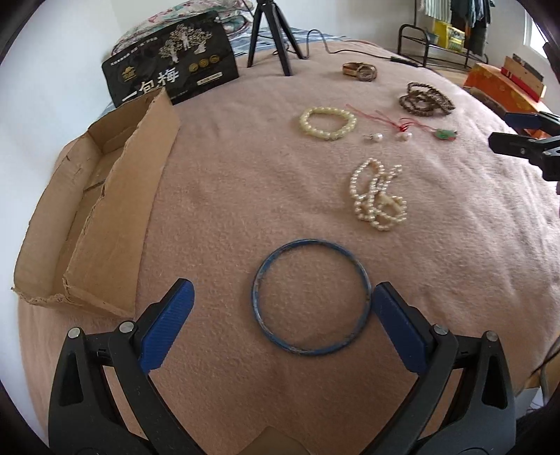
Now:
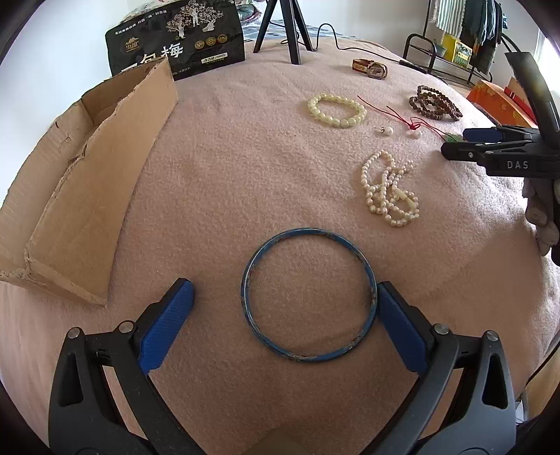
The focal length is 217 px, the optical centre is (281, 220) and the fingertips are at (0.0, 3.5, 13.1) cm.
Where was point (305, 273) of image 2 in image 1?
[300, 279]
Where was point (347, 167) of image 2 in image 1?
[337, 180]
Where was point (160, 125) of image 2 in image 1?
[166, 152]
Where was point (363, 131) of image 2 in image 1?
[352, 141]
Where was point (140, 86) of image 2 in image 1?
[144, 122]
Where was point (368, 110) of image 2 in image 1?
[358, 118]
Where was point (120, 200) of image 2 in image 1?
[139, 227]
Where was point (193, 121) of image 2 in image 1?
[196, 147]
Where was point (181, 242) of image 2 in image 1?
[194, 259]
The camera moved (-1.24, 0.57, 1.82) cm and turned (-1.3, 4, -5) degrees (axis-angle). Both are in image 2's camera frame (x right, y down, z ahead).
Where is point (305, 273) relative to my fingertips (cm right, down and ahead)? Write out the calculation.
Match in image 1: (300, 279)
Lens distortion: small
With the camera's turn undone = (300, 279) rotated by (1.3, -4, 5) degrees = (280, 274)
Shift in x = 280 - 305 = -25 px
Pixels from centre = 280 - 281 = -1 px
Depth = (focal length · move right - pixels from centre · move ahead) / shift = (217 · (-1.24) - (-1) · 1.82) / (-25) = (-269.08 - (-1.82)) / (-25) = -267.26 / (-25) = 10.7 cm
Right of the camera = (x - centre x) · depth / focal length = (305 - 281) · 10.7 / 217 = 1.2 cm
Down from the camera = (y - centre y) · depth / focal length = (273 - 220) · 10.7 / 217 = 2.6 cm
From the fingertips = (right, down, depth) - fingertips = (1.2, 2.6, 10.7) - (0.0, 3.5, 13.1) = (1.2, -0.9, -2.4) cm
Between the fingers? maybe
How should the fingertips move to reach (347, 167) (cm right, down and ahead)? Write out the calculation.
Match in image 1: (337, 180)
Lens distortion: too large to triangulate
Estimated depth ≈ 14.5 cm
Right of the camera ≈ 4.7 cm
Down from the camera ≈ -3.8 cm
From the fingertips = (right, down, depth) - fingertips = (4.7, -3.8, 14.5) - (0.0, 3.5, 13.1) = (4.7, -7.3, 1.4) cm
Between the fingers? no
